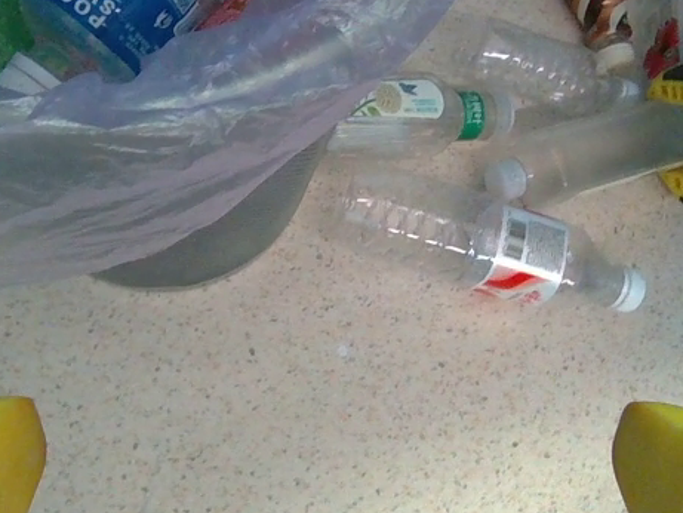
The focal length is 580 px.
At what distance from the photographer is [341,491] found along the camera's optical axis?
1.273 feet

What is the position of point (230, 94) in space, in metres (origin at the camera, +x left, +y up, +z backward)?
(0.027, 0.039, -0.136)

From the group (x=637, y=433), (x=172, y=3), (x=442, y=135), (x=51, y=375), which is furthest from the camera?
(x=442, y=135)

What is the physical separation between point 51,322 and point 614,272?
406 mm

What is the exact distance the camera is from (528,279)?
1.322 ft

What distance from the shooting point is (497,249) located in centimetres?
39.4

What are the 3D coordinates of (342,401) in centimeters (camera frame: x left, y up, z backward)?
(-0.1, -9.9, -40.5)

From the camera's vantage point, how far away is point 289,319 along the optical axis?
0.415 metres

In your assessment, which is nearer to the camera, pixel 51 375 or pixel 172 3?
pixel 172 3

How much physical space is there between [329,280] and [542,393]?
6.95 inches

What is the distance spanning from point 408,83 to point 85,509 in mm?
356

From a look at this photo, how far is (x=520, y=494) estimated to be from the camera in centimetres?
40.9

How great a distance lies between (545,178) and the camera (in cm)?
45.9

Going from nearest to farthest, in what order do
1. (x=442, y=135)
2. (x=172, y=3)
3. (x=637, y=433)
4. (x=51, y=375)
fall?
1. (x=637, y=433)
2. (x=172, y=3)
3. (x=51, y=375)
4. (x=442, y=135)

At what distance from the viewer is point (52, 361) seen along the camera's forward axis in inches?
14.85

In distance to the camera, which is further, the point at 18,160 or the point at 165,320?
the point at 165,320

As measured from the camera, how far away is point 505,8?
0.538m

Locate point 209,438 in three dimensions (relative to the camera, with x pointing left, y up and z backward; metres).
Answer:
(0.087, -0.119, -0.382)

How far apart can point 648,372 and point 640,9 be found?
1.181 feet

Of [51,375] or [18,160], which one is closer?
[18,160]

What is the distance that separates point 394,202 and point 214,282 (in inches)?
6.03

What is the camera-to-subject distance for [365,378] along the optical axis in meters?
0.413

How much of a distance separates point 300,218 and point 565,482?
0.265m
